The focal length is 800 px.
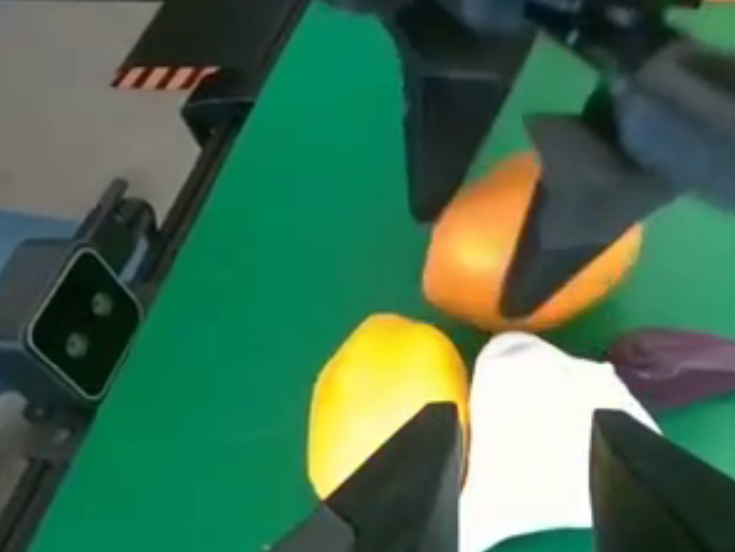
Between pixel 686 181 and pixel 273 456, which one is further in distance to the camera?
pixel 273 456

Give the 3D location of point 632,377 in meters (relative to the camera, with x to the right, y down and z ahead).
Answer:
(0.081, 0.031, 0.238)

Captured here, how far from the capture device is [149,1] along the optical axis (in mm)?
2173

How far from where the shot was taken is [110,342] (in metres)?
0.305

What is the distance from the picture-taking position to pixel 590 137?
7.31 inches

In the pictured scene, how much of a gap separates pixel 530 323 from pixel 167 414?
0.436ft

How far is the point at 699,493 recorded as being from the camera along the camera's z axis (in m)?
0.075

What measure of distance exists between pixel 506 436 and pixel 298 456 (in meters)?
0.084

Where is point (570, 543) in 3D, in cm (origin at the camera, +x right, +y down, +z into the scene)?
(6.0, 7.9, 23.0)

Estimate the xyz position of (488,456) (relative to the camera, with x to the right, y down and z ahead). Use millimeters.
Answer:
(33, 49, 214)

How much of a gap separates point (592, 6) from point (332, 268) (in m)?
0.157

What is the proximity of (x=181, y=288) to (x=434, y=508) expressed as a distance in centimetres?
26.5

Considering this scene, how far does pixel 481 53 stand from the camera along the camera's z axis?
25.4cm

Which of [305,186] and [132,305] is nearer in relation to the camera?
[132,305]

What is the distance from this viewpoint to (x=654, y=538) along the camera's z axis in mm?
78

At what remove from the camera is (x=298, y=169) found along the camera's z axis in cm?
35.7

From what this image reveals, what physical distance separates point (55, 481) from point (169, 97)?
1.704 m

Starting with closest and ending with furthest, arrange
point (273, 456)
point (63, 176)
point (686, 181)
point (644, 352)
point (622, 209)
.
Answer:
1. point (686, 181)
2. point (622, 209)
3. point (644, 352)
4. point (273, 456)
5. point (63, 176)

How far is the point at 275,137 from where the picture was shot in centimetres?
37.3

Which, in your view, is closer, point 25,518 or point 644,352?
point 644,352

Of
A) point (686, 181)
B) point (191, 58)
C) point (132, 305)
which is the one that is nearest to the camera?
point (686, 181)

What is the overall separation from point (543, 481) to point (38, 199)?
5.622ft

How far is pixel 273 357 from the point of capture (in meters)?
0.296
